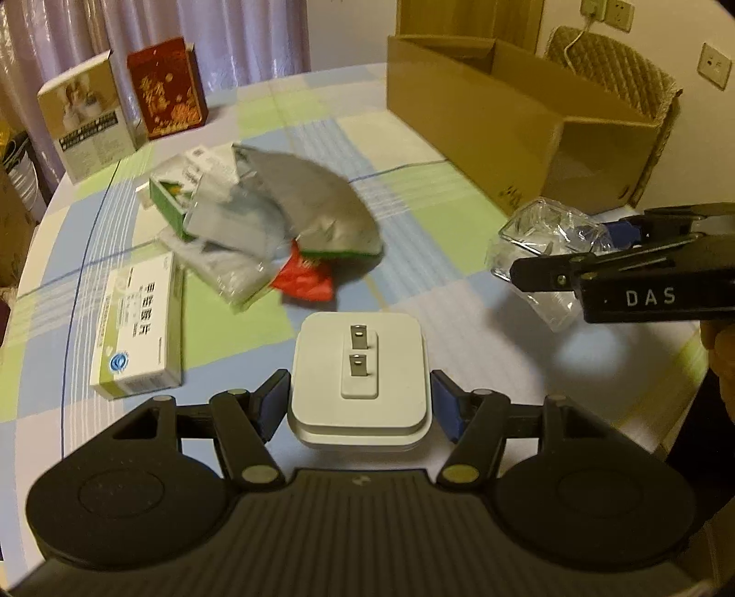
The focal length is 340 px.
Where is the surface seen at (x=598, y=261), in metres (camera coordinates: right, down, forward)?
(0.098, -0.013, 0.117)

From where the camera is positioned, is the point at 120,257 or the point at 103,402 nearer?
the point at 103,402

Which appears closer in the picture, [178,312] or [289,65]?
[178,312]

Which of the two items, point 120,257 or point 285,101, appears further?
point 285,101

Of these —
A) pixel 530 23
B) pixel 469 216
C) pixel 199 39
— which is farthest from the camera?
pixel 199 39

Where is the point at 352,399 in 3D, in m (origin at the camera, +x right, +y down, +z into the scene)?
(-0.004, 0.041, 0.127)

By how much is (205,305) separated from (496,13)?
99.2 centimetres

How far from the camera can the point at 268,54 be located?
47.37 inches

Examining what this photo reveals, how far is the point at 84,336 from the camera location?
9.32 inches

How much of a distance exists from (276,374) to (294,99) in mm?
556

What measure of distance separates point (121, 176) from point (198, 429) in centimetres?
49.5

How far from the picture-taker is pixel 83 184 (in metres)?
0.399

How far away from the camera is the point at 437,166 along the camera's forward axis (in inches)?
15.23

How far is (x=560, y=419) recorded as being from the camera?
0.246 ft

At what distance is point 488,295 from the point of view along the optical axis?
0.263 meters

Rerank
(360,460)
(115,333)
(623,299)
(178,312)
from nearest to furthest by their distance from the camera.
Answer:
(623,299), (360,460), (115,333), (178,312)

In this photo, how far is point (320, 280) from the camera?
252 mm

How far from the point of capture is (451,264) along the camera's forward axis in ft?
0.939

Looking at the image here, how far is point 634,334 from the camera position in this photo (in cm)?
23.4

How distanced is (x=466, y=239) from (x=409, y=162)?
0.142 meters

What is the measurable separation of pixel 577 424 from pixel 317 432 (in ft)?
0.303

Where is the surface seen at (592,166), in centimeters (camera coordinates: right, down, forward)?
(22.4, -12.3, 26.1)

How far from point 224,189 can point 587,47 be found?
0.942 metres
